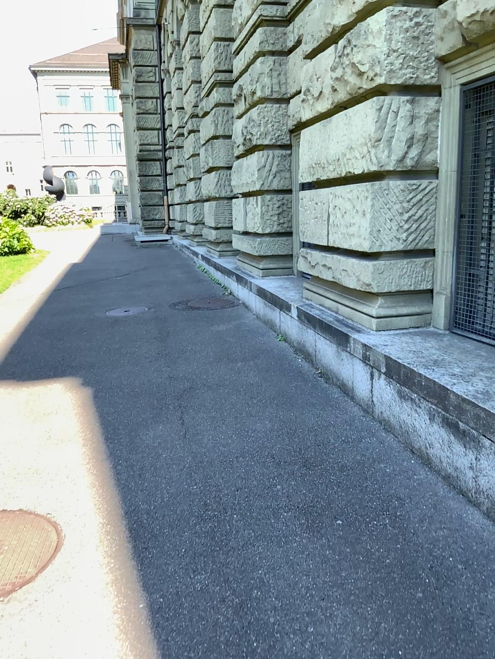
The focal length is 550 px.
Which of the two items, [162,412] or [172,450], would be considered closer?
[172,450]

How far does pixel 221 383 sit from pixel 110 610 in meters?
2.36

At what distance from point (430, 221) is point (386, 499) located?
1.90 meters

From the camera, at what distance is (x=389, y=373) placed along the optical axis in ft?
10.5

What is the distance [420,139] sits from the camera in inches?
138

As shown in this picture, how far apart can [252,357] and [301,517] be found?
2.41m

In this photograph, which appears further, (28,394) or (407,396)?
(28,394)

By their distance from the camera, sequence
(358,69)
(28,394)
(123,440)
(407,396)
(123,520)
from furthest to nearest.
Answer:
(28,394) → (358,69) → (123,440) → (407,396) → (123,520)

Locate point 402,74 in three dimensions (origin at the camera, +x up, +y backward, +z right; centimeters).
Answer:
(154, -341, 97)

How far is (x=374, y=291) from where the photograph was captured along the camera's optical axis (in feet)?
12.2

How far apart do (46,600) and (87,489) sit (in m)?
0.79

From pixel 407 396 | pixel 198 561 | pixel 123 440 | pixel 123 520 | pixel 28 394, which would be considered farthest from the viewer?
pixel 28 394

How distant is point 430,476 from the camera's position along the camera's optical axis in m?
2.75

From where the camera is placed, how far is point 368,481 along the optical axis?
2713 millimetres

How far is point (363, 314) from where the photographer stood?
4004mm

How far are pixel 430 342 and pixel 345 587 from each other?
178 cm

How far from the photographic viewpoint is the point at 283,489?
2.69 m

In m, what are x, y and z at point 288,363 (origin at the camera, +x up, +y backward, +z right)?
(-0.34, -4.62, 0.36)

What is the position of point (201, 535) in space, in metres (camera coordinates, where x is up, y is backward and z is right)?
(-0.92, -2.36, -0.19)

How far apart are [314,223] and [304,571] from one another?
295cm

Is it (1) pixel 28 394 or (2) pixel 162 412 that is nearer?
(2) pixel 162 412

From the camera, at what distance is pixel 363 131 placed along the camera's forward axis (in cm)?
367

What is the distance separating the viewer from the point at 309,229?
4559 millimetres
